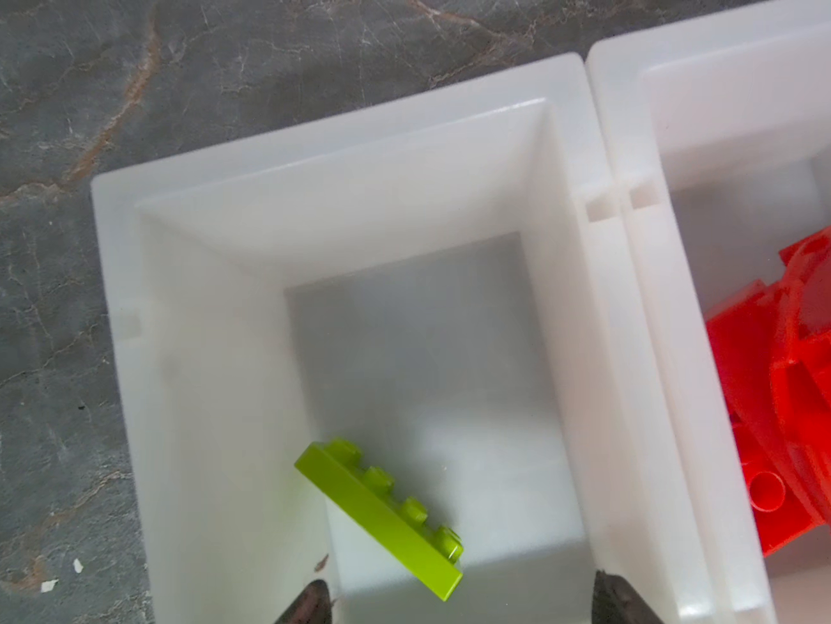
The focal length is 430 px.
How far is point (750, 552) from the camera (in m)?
0.090
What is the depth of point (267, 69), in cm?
18.7
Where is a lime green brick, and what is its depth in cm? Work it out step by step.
Position in the image: (426, 550)
Opposite edges: (311, 443), (460, 577)
Size in the image = sqrt((460 - 311)^2 + (577 - 443)^2) = 200 px
Real size: about 6.4 cm
Distance from the camera = focal length * real size / size in the image = 430 * 6.4 / 200 = 13.8 cm
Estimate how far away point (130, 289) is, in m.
0.101
